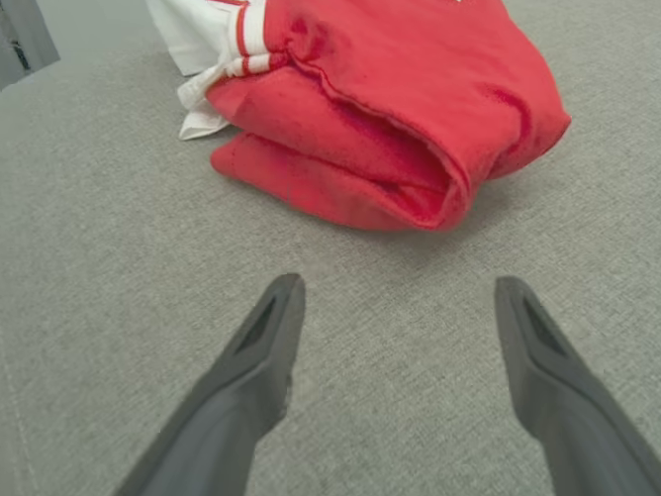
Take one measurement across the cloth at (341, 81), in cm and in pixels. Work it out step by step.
Physical size: about 16.7 cm
Opposite edges: (184, 122), (524, 35)
Size in pixels = sqrt((524 - 184)^2 + (122 - 35)^2) = 351 px
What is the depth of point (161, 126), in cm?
25.7
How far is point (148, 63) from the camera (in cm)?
31.1
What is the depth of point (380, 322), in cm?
16.1
